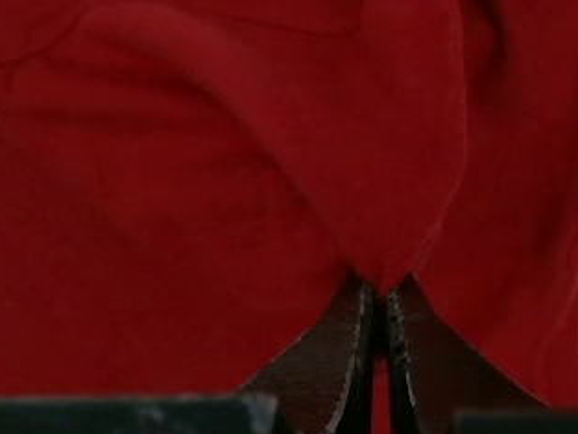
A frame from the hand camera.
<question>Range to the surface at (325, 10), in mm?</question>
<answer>268 mm</answer>
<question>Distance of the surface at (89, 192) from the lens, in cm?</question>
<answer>27.8 cm</answer>
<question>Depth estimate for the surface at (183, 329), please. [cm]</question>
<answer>28.3 cm</answer>
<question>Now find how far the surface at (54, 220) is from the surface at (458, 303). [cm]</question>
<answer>15.4 cm</answer>
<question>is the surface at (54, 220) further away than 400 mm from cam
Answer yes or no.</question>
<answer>No</answer>
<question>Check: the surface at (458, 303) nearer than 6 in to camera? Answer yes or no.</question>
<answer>No</answer>
